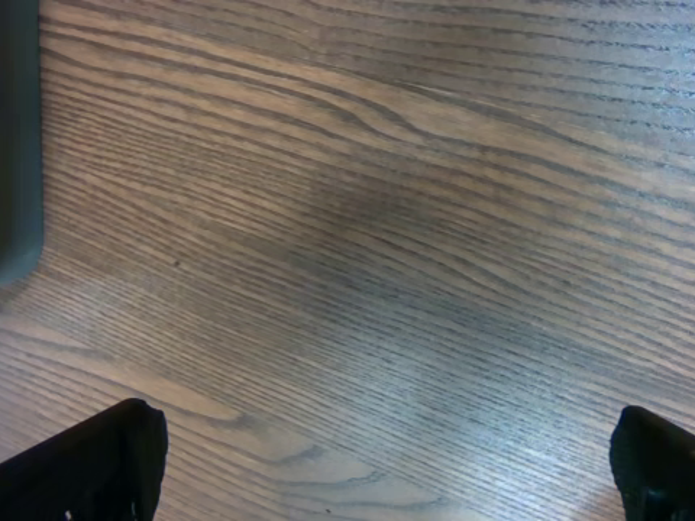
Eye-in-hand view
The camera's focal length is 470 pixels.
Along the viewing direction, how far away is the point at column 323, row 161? Approximately 183 mm
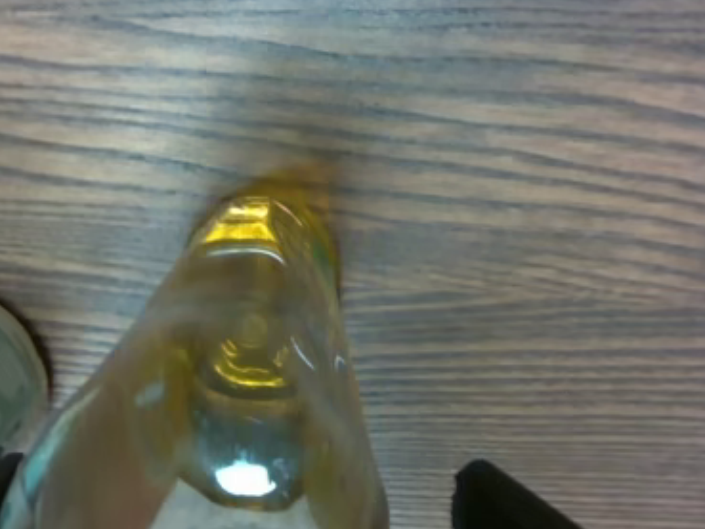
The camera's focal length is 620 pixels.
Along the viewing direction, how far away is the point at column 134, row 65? Approximately 164 mm
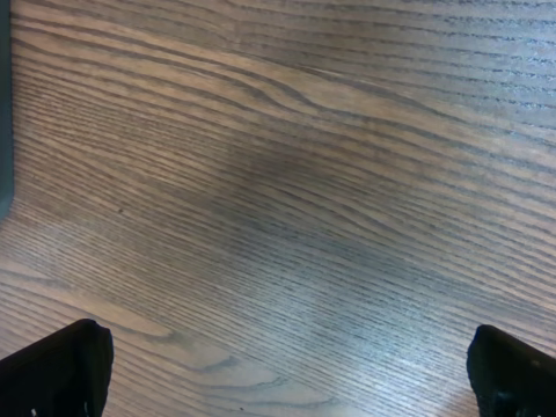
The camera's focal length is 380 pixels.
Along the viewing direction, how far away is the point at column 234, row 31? Approximately 170 mm
